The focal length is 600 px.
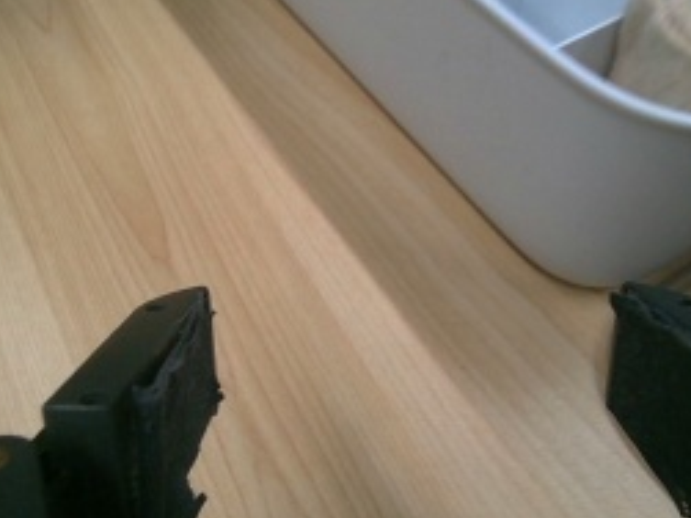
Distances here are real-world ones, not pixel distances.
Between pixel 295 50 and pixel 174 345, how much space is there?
0.20 metres

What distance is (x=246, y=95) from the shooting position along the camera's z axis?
0.805 feet

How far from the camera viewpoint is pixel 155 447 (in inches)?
2.75

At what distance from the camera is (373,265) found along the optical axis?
19.9 centimetres

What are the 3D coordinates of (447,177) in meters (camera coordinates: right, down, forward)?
(0.037, -0.029, 0.218)

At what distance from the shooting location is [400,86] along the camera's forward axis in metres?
0.21

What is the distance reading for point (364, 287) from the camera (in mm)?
195

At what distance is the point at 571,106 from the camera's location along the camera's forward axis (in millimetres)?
136

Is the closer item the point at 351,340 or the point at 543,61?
the point at 543,61

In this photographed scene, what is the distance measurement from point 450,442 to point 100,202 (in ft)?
0.48

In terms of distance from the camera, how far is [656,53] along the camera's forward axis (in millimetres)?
175

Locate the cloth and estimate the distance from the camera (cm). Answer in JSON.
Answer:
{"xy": [684, 48], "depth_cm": 17.0}

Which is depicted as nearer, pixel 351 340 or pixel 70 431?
pixel 70 431

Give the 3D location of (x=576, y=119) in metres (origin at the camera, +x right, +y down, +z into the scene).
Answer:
(0.053, -0.032, 0.137)

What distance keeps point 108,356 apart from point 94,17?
0.820ft

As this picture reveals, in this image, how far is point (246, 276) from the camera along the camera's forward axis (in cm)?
19.9

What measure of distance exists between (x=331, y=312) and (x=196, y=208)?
65 mm
